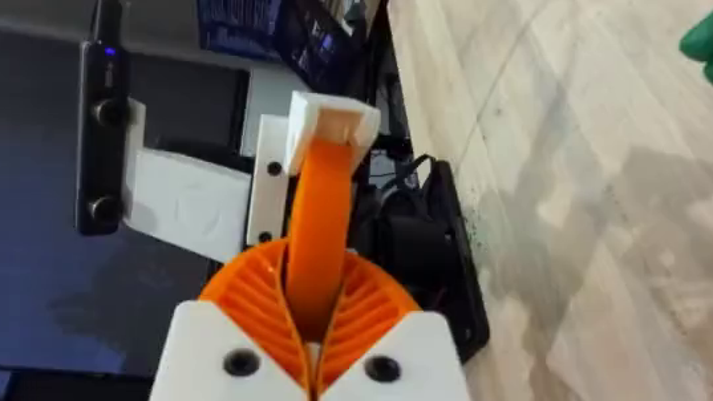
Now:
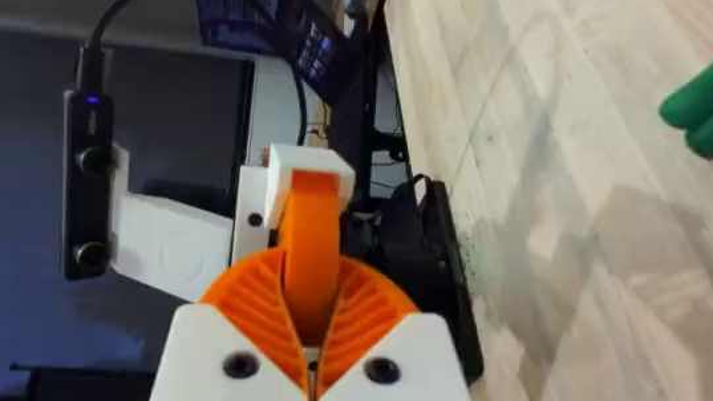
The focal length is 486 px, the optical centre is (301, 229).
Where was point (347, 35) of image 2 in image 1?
[348, 32]
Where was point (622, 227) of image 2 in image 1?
[638, 176]
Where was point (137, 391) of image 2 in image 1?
[121, 395]
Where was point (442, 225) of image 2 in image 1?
[447, 201]
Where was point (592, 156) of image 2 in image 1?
[607, 112]
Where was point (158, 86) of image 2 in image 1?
[153, 92]
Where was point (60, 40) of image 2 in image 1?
[56, 43]
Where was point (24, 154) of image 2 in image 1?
[14, 154]
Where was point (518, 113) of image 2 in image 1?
[528, 84]
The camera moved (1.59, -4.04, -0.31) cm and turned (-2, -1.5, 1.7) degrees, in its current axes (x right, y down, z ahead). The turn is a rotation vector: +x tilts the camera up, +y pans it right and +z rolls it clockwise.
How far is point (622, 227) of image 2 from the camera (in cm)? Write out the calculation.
Same point in image 1: (638, 176)
Lens distortion: small
Without the rotation = (638, 176) rotated by (2, 1.5, -1.7) degrees = (657, 147)
Disparity in y = 147 − 227 = -80 px
Pixels from centre = 147 − 229 = -82 px
Depth = (focal length × move down − pixels from centre × move ahead) / disparity = (486 × (-4.04) − (-82) × (-0.31)) / (-80) = (-1963.44 − 25.42) / (-80) = -1988.86 / (-80) = 24.9 cm
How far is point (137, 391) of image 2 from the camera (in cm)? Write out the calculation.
Same point in image 1: (121, 395)
Lens distortion: small
Without the rotation = (121, 395) rotated by (2, 1.5, -1.7) degrees = (142, 380)
Disparity in y = 380 − 391 = -11 px
Pixels from centre = 380 − 229 = 151 px
Depth = (focal length × move down − pixels from centre × move ahead) / disparity = (486 × (-4.04) − 151 × (-0.31)) / (-11) = (-1963.44 − (-46.81)) / (-11) = -1916.63 / (-11) = 174.2 cm
